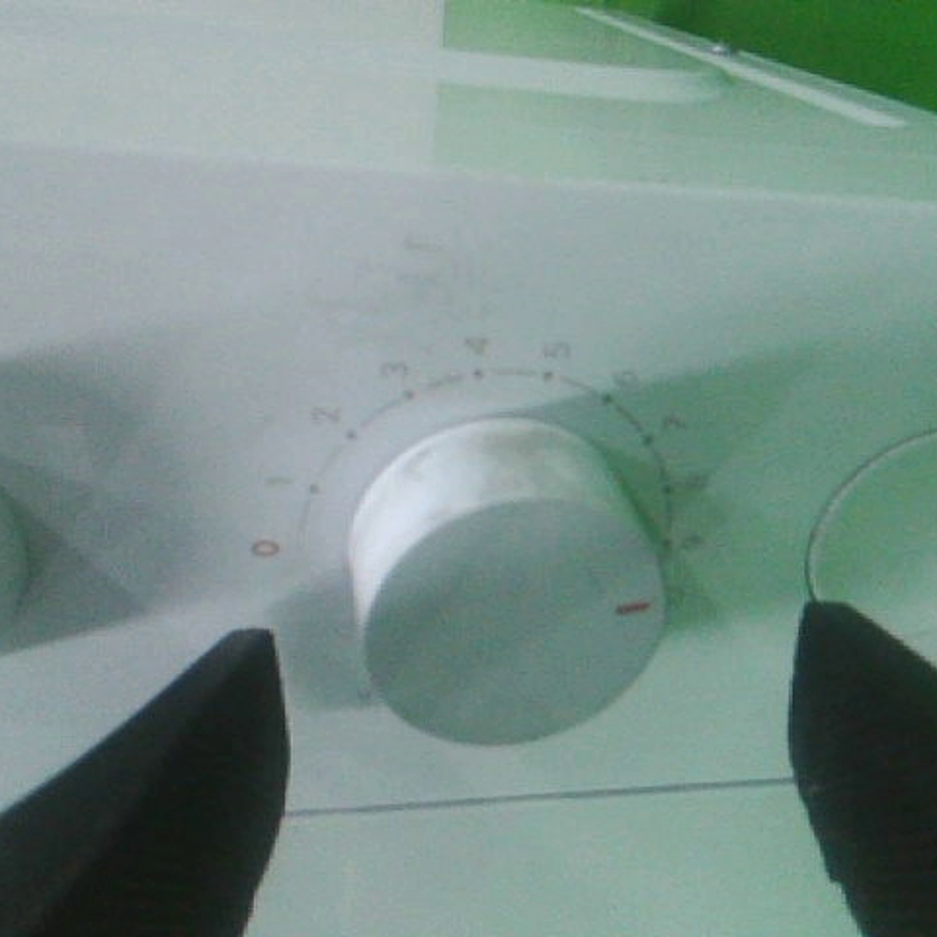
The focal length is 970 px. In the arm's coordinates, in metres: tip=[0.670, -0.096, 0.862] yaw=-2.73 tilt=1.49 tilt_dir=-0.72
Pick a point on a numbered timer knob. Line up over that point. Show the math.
Numbered timer knob: at (504, 574)
Where the gripper would land: (515, 687)
Error right in the image ≈ 0.019 m
Error up in the image ≈ 0.004 m
Image right, in the arm's axes = (cos(yaw), sin(yaw)) = (cos(-2.73), sin(-2.73)) = (-0.916, -0.400)
Image up, in the arm's axes = (-sin(yaw), cos(yaw)) = (0.400, -0.916)
Move = error right × image right + error up × image up = 0.019 × (-0.916, -0.400) + 0.004 × (0.400, -0.916) = (-0.016, -0.011) m
New position = tip + move = (0.670, -0.096) + (-0.016, -0.011) = (0.654, -0.107) m
Length of the move = √((-0.016)² + (-0.011)²) = 0.019 m
Lined up to begin with (within 0.02 m)? 0.019 < 0.02, so yes
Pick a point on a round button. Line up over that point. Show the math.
Round button: at (922, 529)
Where the gripper would land: (515, 687)
Error right in the image ≈ 0.014 m
Error up in the image ≈ 0.022 m
Image right, in the arm's axes = (cos(yaw), sin(yaw)) = (cos(-2.73), sin(-2.73)) = (-0.916, -0.400)
Image up, in the arm's axes = (-sin(yaw), cos(yaw)) = (0.400, -0.916)
Move = error right × image right + error up × image up = 0.014 × (-0.916, -0.400) + 0.022 × (0.400, -0.916) = (-0.004, -0.026) m
New position = tip + move = (0.670, -0.096) + (-0.004, -0.026) = (0.666, -0.122) m
Length of the move = √((-0.004)² + (-0.026)²) = 0.026 m
Lined up to begin with (within 0.02 m)? 0.026 ≥ 0.02, so no
